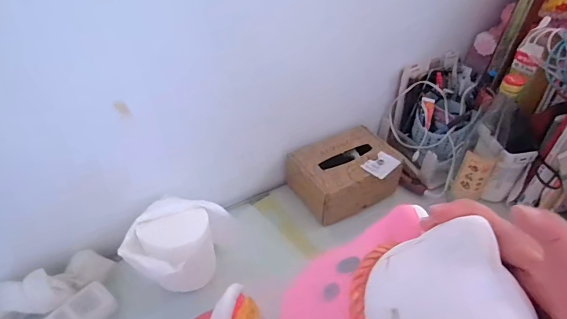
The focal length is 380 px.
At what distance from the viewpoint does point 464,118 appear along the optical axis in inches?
28.39

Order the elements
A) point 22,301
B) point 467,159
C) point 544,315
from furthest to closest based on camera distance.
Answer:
point 467,159 > point 22,301 > point 544,315

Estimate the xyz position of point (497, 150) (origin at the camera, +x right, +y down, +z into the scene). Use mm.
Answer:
(382, -15, 681)

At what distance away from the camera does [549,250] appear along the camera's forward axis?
205 millimetres

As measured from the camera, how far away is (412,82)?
78.8cm

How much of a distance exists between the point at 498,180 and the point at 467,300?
58.6cm

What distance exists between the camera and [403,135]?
80.5 centimetres

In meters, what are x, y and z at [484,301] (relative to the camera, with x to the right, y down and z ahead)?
(0.116, 0.082, 0.219)

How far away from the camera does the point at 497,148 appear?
0.680m

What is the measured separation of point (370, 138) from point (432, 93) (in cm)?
16.6

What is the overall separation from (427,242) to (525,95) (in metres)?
0.607

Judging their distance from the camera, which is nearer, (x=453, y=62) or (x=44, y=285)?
(x=44, y=285)

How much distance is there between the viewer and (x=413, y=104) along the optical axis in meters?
0.801

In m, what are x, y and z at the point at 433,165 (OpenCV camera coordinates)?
(0.296, 0.011, 0.752)

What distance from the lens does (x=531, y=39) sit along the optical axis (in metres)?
0.671

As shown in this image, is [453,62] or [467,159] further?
[453,62]

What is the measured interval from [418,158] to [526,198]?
204 mm

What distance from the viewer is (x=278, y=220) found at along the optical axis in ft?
2.299

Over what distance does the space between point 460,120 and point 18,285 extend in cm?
78.5

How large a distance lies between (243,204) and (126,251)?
27.0 cm

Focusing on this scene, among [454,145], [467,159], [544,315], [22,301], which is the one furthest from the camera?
[454,145]

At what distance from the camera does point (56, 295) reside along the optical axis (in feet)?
1.809

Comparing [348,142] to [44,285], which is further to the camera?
[348,142]
